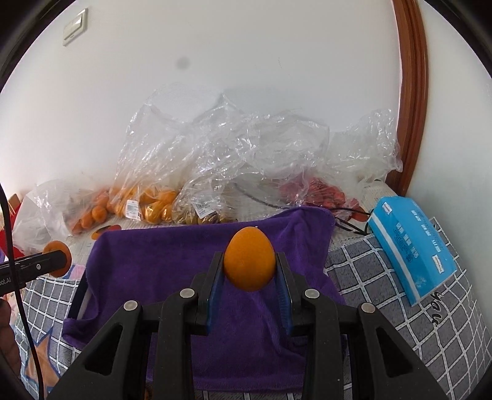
Q1. Which of these is closer to the viewer: the grey checked cloth near [369, 274] or the smaller egg-shaped orange fruit near [250, 263]?
A1. I'd say the smaller egg-shaped orange fruit.

Q2. open gripper how much for the smaller egg-shaped orange fruit near [250, 263]? Answer in cm.
A2. About 3.1 cm.

Q3. dist the smaller egg-shaped orange fruit near [250, 263] to the grey checked cloth near [369, 274]? Answer in cm.
A3. I'd say 19.8 cm.

